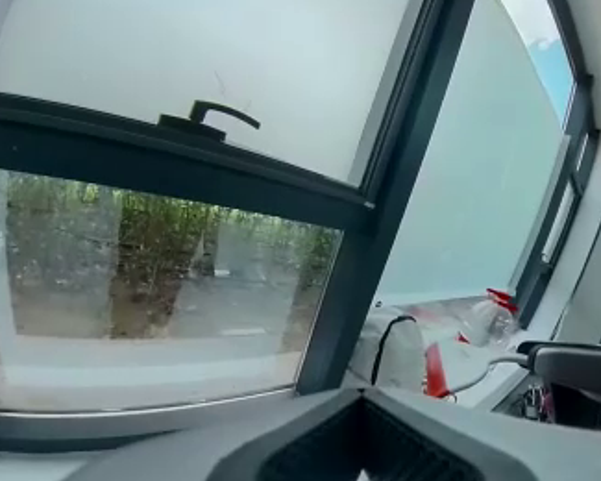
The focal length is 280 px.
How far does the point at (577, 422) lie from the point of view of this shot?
14.3 cm

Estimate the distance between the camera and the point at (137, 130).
41.7 cm

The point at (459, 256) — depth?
110.7 cm

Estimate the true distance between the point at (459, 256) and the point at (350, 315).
69.3 cm

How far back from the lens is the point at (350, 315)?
73.7 cm

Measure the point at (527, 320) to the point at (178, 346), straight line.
288.8 cm

